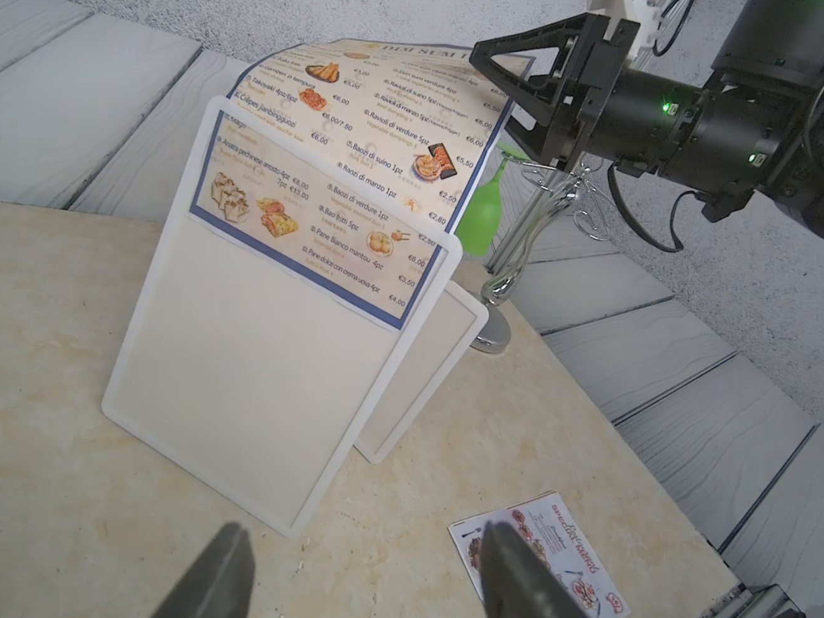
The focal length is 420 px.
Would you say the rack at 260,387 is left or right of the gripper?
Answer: Left!
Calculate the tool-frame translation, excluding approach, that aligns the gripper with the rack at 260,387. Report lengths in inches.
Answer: Go 3.2 inches to the left and 5.6 inches down.
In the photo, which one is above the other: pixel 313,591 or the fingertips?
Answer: The fingertips appear above pixel 313,591 in the photo.
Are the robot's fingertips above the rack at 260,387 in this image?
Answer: No.
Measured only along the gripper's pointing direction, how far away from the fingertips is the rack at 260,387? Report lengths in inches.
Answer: I'd say 9.0 inches.
